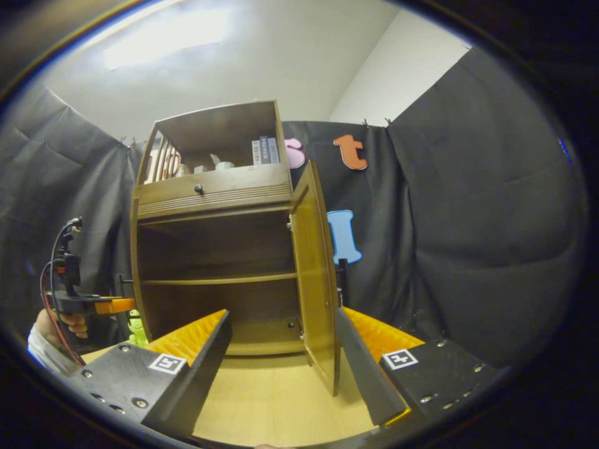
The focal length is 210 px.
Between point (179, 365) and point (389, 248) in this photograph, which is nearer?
point (179, 365)

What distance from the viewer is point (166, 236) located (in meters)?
0.754

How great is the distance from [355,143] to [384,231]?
691mm

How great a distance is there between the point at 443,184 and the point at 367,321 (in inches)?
43.27

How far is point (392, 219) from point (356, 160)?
475mm

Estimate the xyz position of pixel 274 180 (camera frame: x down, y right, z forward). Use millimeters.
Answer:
(-163, -78, 632)

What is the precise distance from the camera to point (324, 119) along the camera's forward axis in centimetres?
259.6

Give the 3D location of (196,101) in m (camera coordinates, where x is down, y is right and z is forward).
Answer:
(-1.705, -1.184, 1.726)

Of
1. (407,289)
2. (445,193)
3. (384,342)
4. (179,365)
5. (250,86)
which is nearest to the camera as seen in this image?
(179,365)

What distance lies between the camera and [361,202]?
1132 millimetres

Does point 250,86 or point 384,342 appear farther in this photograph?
point 250,86

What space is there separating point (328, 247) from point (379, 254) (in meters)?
0.890

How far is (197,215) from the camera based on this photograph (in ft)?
1.896

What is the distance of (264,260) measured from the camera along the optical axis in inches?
35.19

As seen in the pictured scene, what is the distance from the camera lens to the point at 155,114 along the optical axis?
164.8 centimetres

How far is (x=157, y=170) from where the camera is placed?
30.06 inches

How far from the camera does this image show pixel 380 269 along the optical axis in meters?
1.039

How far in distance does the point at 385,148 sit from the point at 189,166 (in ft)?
4.273

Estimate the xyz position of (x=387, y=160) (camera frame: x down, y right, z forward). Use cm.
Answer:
(-49.0, 60.3, 120.6)

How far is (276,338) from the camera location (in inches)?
25.64

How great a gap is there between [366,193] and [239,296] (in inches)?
37.57

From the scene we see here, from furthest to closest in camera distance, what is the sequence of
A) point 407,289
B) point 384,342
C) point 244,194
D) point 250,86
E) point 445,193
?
point 250,86
point 407,289
point 445,193
point 244,194
point 384,342

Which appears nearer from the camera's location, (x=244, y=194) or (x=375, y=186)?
(x=244, y=194)
